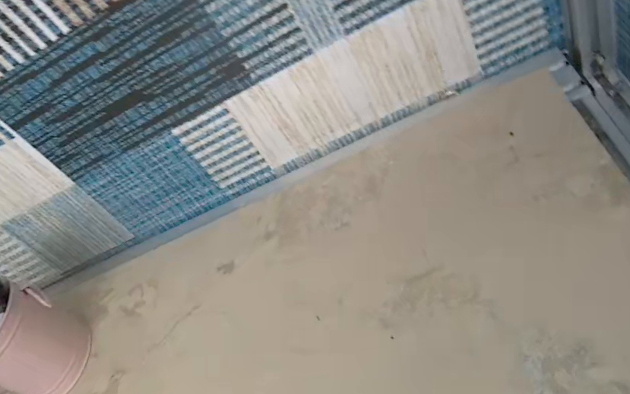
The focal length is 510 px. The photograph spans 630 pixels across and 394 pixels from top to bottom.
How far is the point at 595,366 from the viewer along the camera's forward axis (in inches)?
14.61

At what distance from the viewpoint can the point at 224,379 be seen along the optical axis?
487mm

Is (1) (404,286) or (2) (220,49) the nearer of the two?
(1) (404,286)

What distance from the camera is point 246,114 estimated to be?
559 mm

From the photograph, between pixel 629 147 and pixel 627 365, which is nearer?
pixel 627 365

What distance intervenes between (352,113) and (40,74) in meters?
0.329

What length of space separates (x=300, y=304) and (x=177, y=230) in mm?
226

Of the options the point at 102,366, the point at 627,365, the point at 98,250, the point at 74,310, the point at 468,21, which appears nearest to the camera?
the point at 627,365

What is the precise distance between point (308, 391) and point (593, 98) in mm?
363

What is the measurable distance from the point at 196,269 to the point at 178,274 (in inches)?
1.00

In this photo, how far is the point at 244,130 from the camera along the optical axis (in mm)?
575

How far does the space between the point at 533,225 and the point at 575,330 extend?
85mm

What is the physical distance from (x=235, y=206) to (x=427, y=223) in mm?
240

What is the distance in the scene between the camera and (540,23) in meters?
0.527

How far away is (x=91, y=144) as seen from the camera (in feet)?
1.829

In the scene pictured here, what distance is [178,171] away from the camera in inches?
23.72

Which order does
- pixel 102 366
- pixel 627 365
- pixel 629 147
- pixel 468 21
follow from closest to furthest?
pixel 627 365
pixel 629 147
pixel 468 21
pixel 102 366

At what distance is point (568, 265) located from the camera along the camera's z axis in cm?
41.2

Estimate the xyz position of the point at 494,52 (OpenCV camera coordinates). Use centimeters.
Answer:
(18.3, -14.2, 54.3)

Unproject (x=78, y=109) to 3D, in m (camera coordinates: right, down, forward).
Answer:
(-0.253, -0.087, 0.523)

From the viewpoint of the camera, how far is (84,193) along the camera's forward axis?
0.607 m

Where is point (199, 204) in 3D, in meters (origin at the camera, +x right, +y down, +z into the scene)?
(-0.150, 0.009, 0.647)

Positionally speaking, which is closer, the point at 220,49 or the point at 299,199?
the point at 220,49
